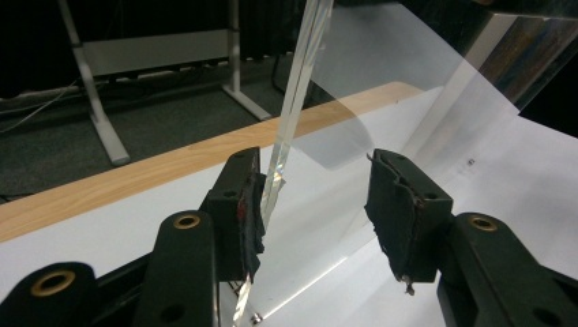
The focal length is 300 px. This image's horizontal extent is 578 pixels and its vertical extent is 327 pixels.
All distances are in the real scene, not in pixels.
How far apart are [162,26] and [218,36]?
33.3 cm

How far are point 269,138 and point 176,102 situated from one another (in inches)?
60.86

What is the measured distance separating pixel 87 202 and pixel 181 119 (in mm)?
1431

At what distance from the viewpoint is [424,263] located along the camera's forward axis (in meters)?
0.077

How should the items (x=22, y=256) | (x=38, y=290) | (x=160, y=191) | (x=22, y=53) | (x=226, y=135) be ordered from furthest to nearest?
(x=22, y=53)
(x=226, y=135)
(x=160, y=191)
(x=22, y=256)
(x=38, y=290)

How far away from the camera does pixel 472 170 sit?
0.359m

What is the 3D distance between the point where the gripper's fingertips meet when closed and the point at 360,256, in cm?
15.9

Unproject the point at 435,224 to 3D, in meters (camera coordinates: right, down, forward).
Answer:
(0.036, 0.015, 0.073)

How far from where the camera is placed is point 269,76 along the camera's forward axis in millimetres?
2245

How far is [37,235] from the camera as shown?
229 millimetres

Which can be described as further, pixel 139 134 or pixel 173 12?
pixel 173 12

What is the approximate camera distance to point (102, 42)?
1.361 meters

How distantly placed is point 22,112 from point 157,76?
2.448 ft

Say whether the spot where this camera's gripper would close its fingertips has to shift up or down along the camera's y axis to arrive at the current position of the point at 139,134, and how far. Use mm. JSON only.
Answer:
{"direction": "up", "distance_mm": 150}

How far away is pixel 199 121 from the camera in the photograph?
5.322ft

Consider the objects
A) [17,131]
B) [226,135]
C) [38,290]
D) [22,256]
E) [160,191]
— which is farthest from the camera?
[17,131]

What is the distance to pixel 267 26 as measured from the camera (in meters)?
2.305

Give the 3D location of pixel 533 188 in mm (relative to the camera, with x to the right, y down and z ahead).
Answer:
(284, 29, 341)

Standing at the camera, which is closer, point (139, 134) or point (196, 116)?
point (139, 134)

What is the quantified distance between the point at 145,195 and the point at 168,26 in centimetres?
175.8

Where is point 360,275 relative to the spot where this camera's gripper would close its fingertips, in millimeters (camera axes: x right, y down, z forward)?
(45, 85, 117)

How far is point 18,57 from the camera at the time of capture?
152.6 centimetres

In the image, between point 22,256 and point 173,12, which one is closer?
point 22,256

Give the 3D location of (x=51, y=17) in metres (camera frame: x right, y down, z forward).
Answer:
(-1.217, -0.752, 1.503)

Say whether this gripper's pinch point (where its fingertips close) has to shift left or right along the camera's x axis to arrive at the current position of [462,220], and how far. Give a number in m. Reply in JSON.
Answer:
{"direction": "right", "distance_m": 0.030}

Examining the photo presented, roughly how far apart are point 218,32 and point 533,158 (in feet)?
5.411

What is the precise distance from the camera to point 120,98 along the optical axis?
1720 millimetres
